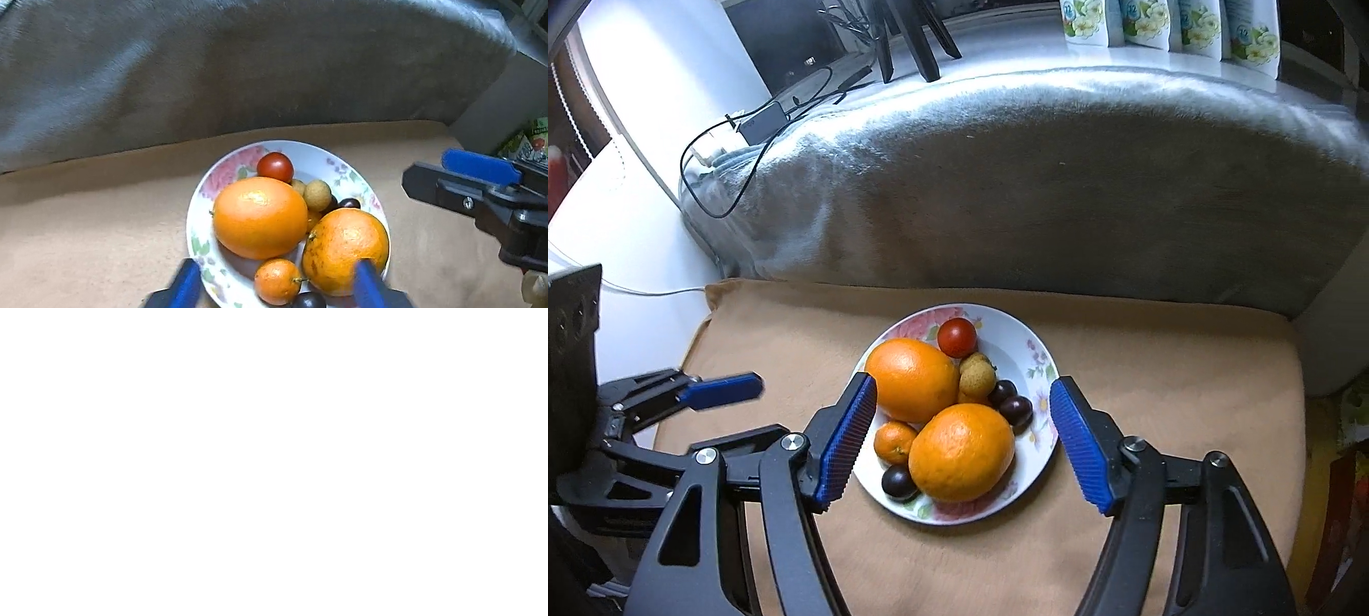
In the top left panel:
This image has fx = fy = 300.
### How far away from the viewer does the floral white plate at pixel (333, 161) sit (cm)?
The camera is 29.2 centimetres from the floral white plate at pixel (333, 161).

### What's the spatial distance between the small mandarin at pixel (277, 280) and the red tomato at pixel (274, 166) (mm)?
Best guess: 98 millimetres.

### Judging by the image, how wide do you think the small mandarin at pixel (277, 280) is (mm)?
Around 36 millimetres, I'd say.

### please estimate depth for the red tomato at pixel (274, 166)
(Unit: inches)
Roughly 10.1 inches.

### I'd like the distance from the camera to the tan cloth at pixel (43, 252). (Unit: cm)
Estimated at 20.4 centimetres.

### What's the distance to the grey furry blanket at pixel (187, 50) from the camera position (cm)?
It's roughly 18.6 centimetres from the lens.

